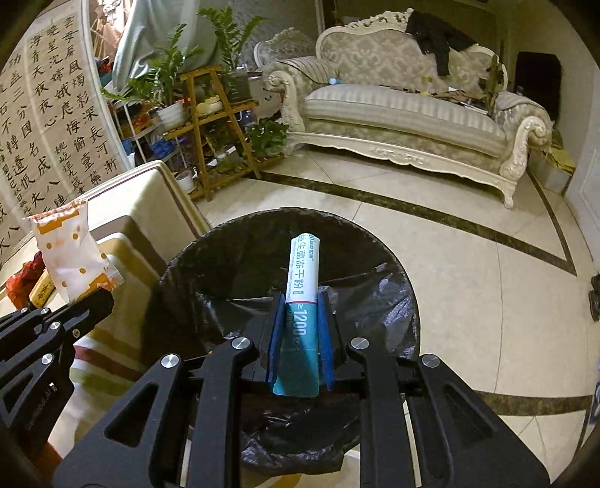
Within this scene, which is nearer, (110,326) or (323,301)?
(323,301)

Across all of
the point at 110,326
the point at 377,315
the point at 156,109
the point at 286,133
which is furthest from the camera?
the point at 286,133

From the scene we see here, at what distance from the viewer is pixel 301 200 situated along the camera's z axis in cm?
123.8

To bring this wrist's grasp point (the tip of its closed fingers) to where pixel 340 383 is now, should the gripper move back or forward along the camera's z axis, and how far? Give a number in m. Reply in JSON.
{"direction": "back", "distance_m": 0.066}

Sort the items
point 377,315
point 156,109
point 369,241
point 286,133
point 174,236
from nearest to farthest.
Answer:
point 377,315
point 369,241
point 174,236
point 156,109
point 286,133

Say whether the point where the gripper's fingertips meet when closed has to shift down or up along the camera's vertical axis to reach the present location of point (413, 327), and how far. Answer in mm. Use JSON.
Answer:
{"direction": "down", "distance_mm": 33}

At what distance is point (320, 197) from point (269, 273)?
3.154ft

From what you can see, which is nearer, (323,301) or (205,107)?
(323,301)

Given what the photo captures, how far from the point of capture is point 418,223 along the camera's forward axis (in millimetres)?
1028

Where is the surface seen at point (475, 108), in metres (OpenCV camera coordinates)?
(0.994, -0.764, 0.869)

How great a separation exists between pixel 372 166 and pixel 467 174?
24.59 inches

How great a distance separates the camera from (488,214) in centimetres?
101.6

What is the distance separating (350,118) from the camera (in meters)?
1.21

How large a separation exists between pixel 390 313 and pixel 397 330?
0.82 inches

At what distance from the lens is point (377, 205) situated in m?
1.14

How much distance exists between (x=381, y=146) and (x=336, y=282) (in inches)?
49.91

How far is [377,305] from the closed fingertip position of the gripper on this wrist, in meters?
0.11

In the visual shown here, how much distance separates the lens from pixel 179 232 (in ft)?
1.11

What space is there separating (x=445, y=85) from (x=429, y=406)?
1.94 m

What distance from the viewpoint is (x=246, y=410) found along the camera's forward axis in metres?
0.19

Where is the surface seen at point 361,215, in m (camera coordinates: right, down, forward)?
(0.295, -0.133, 1.110)

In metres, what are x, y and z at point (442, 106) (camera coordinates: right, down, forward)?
(0.785, -0.756, 0.944)

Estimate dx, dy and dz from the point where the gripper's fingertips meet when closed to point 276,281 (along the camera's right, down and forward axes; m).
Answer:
(-0.037, 0.021, 0.209)

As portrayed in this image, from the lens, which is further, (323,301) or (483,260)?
(483,260)

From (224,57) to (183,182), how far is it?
0.80 metres

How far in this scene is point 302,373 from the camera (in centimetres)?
9.3

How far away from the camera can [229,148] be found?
1.36 metres
